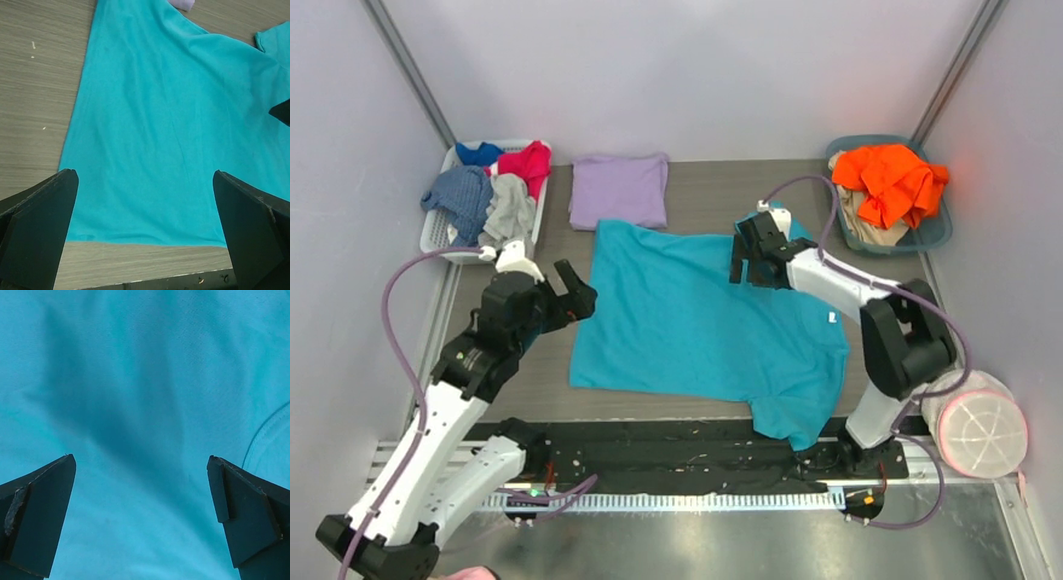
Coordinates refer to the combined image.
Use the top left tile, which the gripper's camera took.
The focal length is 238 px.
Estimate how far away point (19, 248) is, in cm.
8.2
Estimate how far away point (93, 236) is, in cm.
33.4
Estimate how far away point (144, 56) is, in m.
0.395
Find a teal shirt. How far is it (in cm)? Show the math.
Pixel: (186, 121)
Opposite edges: (190, 245), (197, 25)
Apparent size = √((197 - 190)² + (245 - 25)²) = 220 px
True size ≈ 39.5 cm
Distance = focal length · true size / apparent size = 238 · 39.5 / 220 = 42.7 cm
